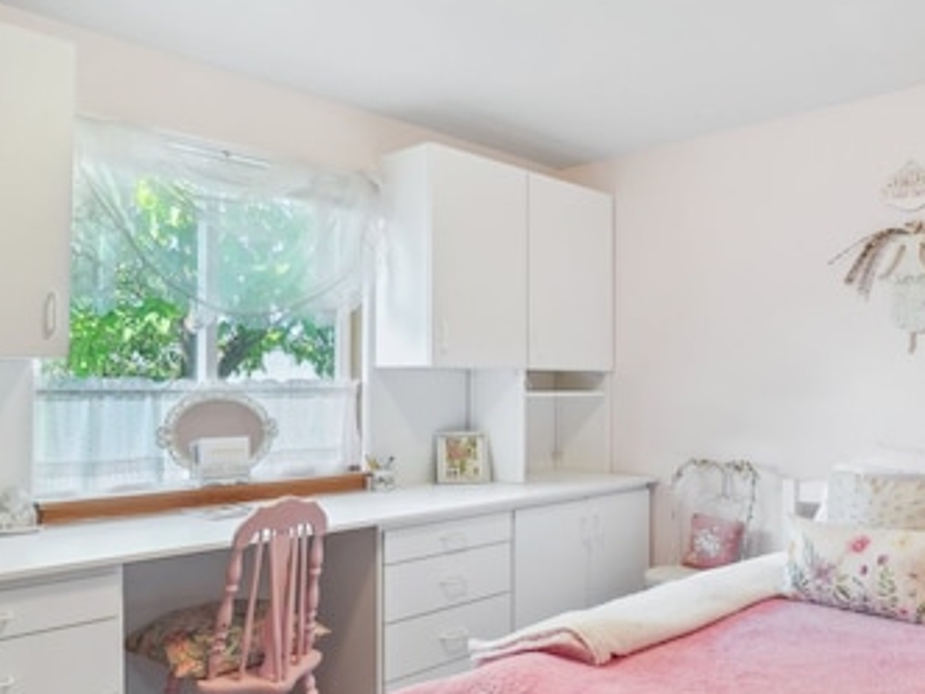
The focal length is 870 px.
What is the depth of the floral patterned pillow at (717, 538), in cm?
377.5
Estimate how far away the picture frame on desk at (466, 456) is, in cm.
384.6
